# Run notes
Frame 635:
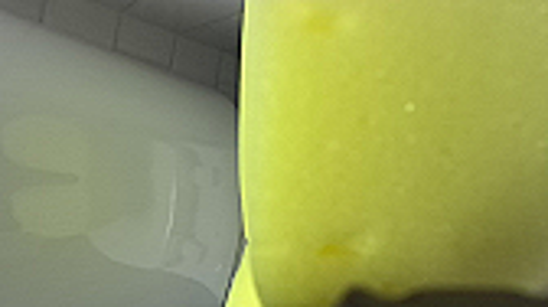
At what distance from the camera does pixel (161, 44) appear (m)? 0.447 metres
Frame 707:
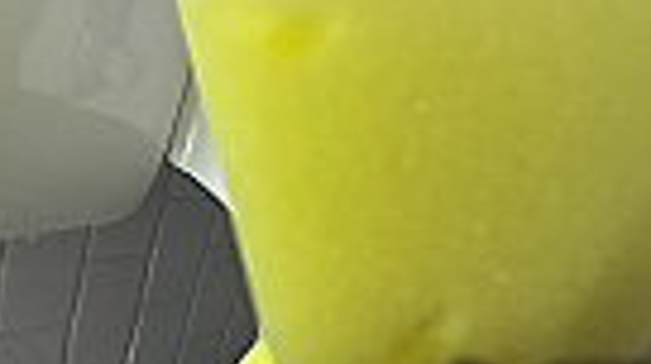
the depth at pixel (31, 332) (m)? 0.459 metres
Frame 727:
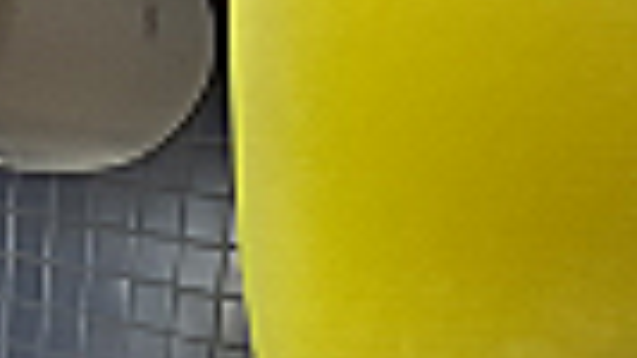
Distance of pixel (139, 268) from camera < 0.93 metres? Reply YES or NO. YES
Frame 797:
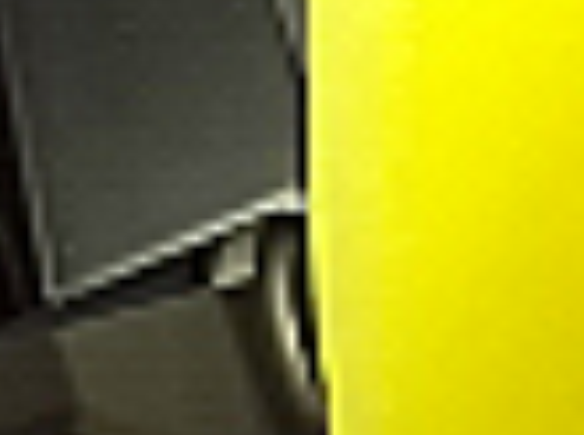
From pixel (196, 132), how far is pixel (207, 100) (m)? 0.017 metres
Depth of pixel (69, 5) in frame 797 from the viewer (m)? 0.523 metres
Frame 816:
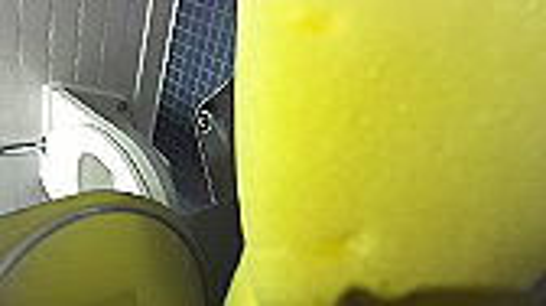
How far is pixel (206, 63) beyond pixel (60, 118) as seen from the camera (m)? 0.148 metres
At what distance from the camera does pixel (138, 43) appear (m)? 1.044 metres
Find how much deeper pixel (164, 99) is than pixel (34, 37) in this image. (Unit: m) 0.401 metres
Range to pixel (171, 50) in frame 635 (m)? 0.456 metres
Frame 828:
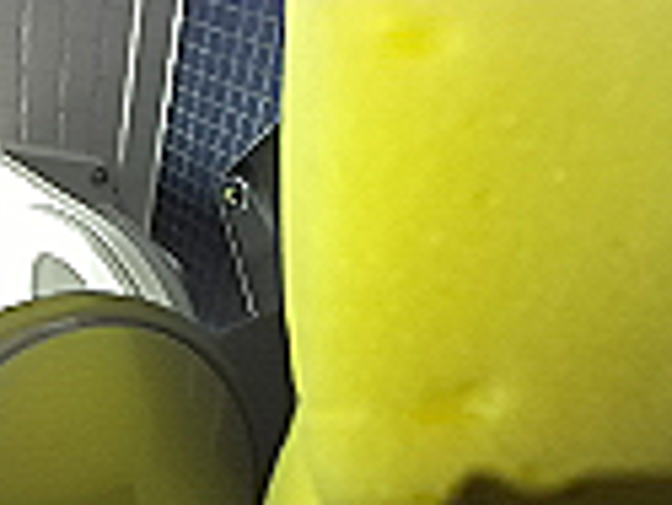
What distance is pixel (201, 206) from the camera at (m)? 1.180 metres
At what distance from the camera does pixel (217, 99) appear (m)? 1.078 metres
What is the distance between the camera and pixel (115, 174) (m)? 1.146 metres
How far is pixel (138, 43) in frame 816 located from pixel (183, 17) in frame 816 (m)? 0.196 metres
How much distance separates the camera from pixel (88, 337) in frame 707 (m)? 0.503 metres
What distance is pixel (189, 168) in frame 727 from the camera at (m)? 0.630 metres
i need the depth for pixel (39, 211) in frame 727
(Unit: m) 0.674 metres
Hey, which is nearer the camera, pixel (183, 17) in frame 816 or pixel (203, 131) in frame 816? pixel (203, 131) in frame 816
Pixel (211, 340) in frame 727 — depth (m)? 0.633 metres
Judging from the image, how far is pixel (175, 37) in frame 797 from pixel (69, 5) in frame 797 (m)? 0.076 metres
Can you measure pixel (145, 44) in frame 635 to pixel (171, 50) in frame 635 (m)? 0.040 metres
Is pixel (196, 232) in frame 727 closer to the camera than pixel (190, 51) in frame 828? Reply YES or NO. YES
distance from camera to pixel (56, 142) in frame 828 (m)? 1.008 metres
